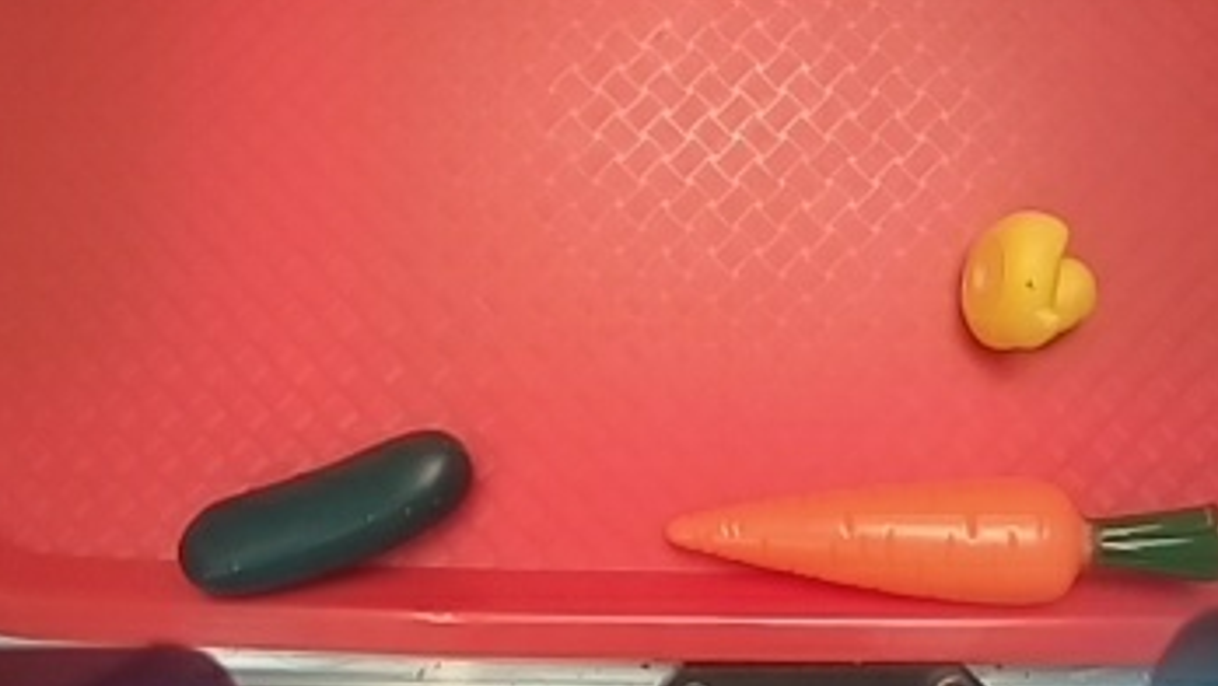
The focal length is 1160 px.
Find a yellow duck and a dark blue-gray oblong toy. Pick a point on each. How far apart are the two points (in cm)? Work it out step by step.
Yellow duck: at (1023, 281), depth ~ 26.9 cm
Dark blue-gray oblong toy: at (327, 516), depth ~ 26.2 cm
Offset across the image ~ 16.9 cm
Depth offset = 26.9 - 26.2 = 0.7 cm
Straight-line distance = sqrt(offset across the image**2 + depth offset**2) = sqrt(16.9**2 + 0.7**2) = 16.9 cm
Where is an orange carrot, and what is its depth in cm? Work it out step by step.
Pixel: (911, 544)
Edges: (945, 484), (945, 596)
Size in pixels = 596 - 484 = 112 px
Actual size ~ 2.5 cm
Depth = focal length * actual size / size in pixels = 1160 * 2.5 / 112 = 25.9 cm
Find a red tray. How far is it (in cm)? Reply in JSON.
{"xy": [299, 82], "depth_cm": 29.7}
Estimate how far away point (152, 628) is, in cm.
27.0
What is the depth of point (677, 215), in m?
0.29
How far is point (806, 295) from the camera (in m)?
0.29
